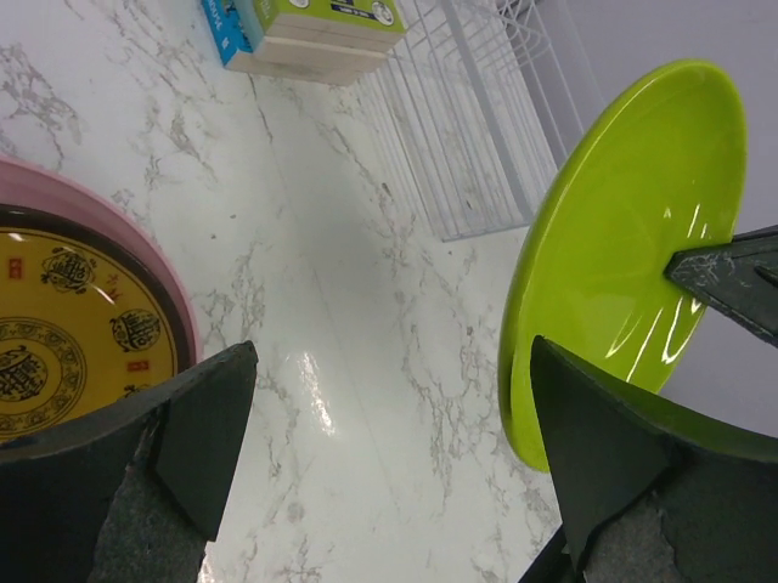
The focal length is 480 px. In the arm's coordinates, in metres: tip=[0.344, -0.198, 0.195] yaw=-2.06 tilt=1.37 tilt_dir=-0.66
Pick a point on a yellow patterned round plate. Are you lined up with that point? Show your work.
Yellow patterned round plate: at (92, 334)
Going straight down, the gripper lands at: (187, 425)
Error right in the picture ≈ -0.061 m
Error up in the picture ≈ 0.036 m
Picture right, in the arm's axes = (cos(yaw), sin(yaw)) = (cos(-2.06), sin(-2.06)) = (-0.470, -0.883)
Picture up, in the arm's axes = (-sin(yaw), cos(yaw)) = (0.883, -0.470)
Move = error right · picture right + error up · picture up = -0.061 · (-0.470, -0.883) + 0.036 · (0.883, -0.470) = (0.060, 0.037) m
Goal = tip + move = (0.344, -0.198) + (0.060, 0.037) = (0.404, -0.161) m
Distance to move = √(0.060² + 0.037²) = 0.070 m
Lined up (within 0.02 m)? 0.070 ≥ 0.02, so no
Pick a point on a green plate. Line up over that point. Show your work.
Green plate: at (649, 187)
Going straight down, the gripper lands at: (187, 425)
Error right in the picture ≈ 0.083 m
Error up in the picture ≈ 0.070 m
Picture right, in the arm's axes = (cos(yaw), sin(yaw)) = (cos(-2.06), sin(-2.06)) = (-0.470, -0.883)
Picture up, in the arm's axes = (-sin(yaw), cos(yaw)) = (0.883, -0.470)
Move = error right · picture right + error up · picture up = 0.083 · (-0.470, -0.883) + 0.070 · (0.883, -0.470) = (0.023, -0.106) m
Goal = tip + move = (0.344, -0.198) + (0.023, -0.106) = (0.367, -0.304) m
Distance to move = √(0.023² + (-0.106)²) = 0.108 m
Lined up already (within 0.02 m)? 0.108 ≥ 0.02, so no
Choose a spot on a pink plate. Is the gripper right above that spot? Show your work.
Pink plate: at (30, 187)
Going straight down, the gripper lands at: (187, 425)
Error right in the picture ≈ -0.106 m
Error up in the picture ≈ 0.101 m
Picture right, in the arm's axes = (cos(yaw), sin(yaw)) = (cos(-2.06), sin(-2.06)) = (-0.470, -0.883)
Picture up, in the arm's axes = (-sin(yaw), cos(yaw)) = (0.883, -0.470)
Move = error right · picture right + error up · picture up = -0.106 · (-0.470, -0.883) + 0.101 · (0.883, -0.470) = (0.139, 0.046) m
Goal = tip + move = (0.344, -0.198) + (0.139, 0.046) = (0.483, -0.152) m
Distance to move = √(0.139² + 0.046²) = 0.146 m
Lined up (within 0.02 m)? 0.146 ≥ 0.02, so no
